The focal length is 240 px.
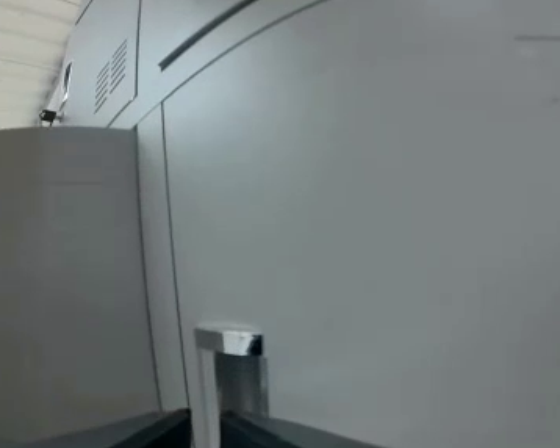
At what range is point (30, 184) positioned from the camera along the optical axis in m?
0.098

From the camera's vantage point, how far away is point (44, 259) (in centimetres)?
9.4

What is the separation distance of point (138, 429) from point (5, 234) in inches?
5.44

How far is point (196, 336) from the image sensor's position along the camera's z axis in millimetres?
104

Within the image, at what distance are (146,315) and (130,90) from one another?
7.09 inches

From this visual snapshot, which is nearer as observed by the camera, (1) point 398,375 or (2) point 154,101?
(1) point 398,375

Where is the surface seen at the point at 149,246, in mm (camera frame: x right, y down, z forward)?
(-80, 11, 132)

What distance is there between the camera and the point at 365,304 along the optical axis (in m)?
0.077

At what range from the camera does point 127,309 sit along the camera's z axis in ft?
0.399

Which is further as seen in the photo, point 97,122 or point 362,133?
point 97,122

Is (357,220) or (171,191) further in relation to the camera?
(171,191)

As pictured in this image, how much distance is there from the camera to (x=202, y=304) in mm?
105

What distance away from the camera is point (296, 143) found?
96mm

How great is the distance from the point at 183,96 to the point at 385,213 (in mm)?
123

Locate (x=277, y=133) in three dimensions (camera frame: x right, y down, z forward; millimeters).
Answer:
(0, -37, 100)

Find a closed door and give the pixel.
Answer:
(421,204)

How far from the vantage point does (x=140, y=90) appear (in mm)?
156

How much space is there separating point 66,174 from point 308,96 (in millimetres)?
146
